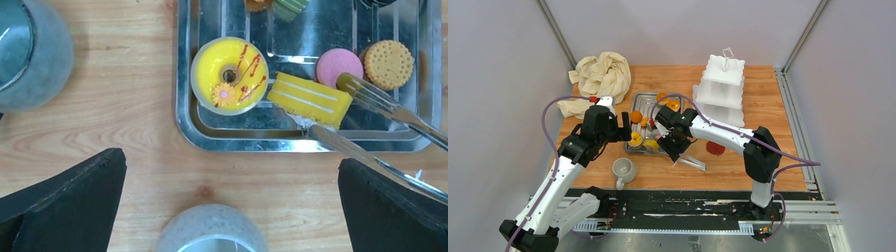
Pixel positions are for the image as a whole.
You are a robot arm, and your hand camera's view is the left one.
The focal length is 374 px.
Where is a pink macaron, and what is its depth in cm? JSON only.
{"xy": [337, 63], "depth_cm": 35.5}
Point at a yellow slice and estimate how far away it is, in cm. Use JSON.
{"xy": [310, 99], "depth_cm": 33.1}
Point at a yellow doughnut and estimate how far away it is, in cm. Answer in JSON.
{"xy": [229, 75], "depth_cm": 32.3}
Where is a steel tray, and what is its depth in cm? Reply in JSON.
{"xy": [206, 130], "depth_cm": 34.7}
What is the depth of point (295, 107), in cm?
33.7
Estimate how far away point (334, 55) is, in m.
0.356
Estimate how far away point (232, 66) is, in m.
0.322
